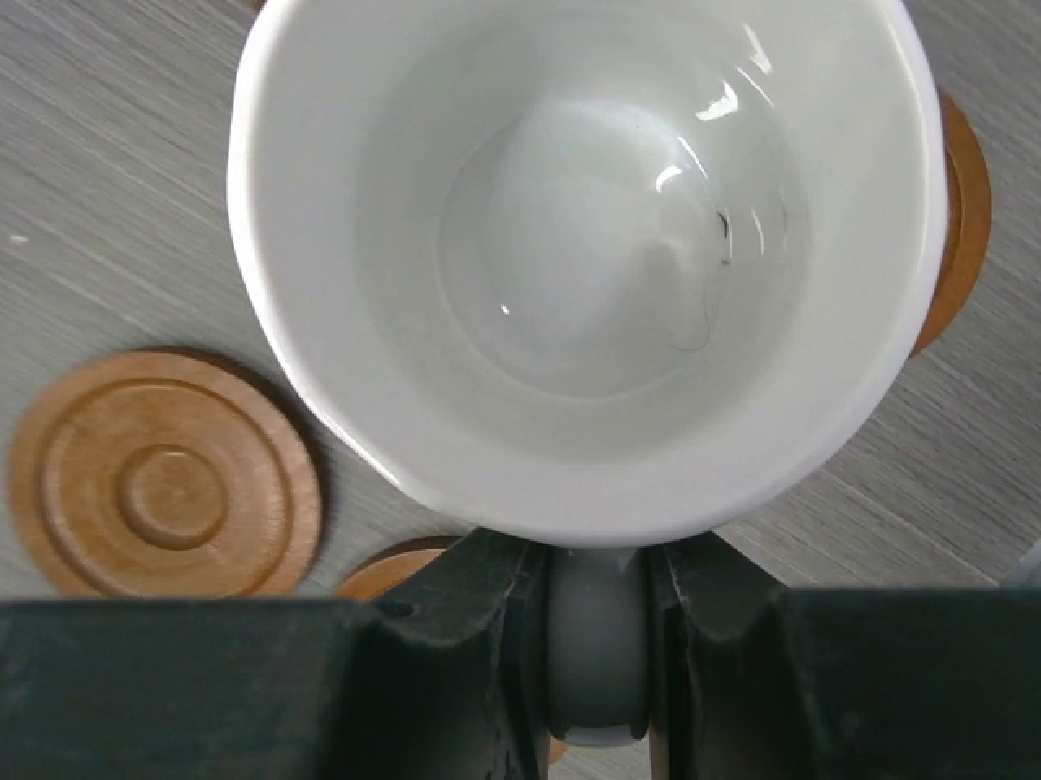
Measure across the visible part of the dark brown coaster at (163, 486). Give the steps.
True size ~ 10.8 cm
Edge pixels: (8, 473), (314, 473)
Apparent size = 314 - 8 = 306 px
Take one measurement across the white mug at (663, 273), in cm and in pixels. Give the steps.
True size ~ 8.4 cm
Edge pixels: (243, 273), (936, 273)
Apparent size = 936 - 243 = 693 px
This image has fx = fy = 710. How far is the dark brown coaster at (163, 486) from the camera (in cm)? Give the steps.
Depth = focal length * true size / apparent size = 710 * 10.8 / 306 = 25.1 cm
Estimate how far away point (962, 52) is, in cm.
23.2
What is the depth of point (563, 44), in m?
0.11
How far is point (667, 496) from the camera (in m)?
0.10
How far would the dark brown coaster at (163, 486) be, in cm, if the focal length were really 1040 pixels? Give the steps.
Depth = focal length * true size / apparent size = 1040 * 10.8 / 306 = 36.7 cm
